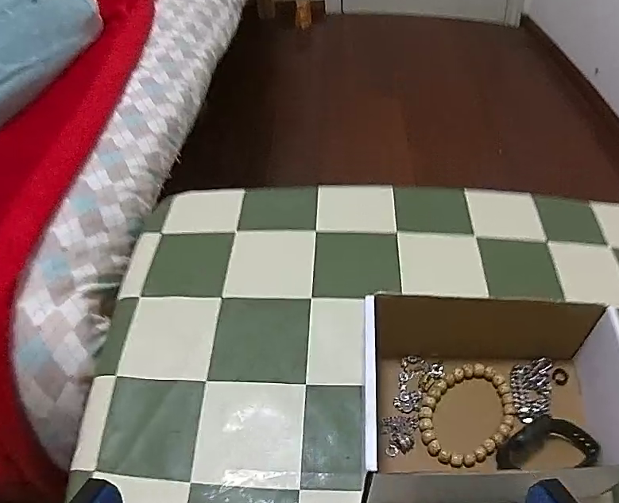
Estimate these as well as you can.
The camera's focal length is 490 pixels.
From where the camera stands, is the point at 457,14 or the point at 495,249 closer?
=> the point at 495,249
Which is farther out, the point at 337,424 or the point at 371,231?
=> the point at 371,231
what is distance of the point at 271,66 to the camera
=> 1639 millimeters
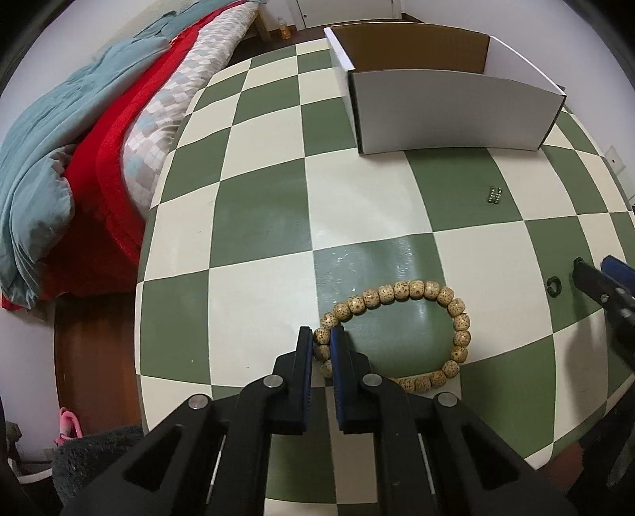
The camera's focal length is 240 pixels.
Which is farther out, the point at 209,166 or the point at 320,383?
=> the point at 209,166
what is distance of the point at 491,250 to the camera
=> 118 millimeters
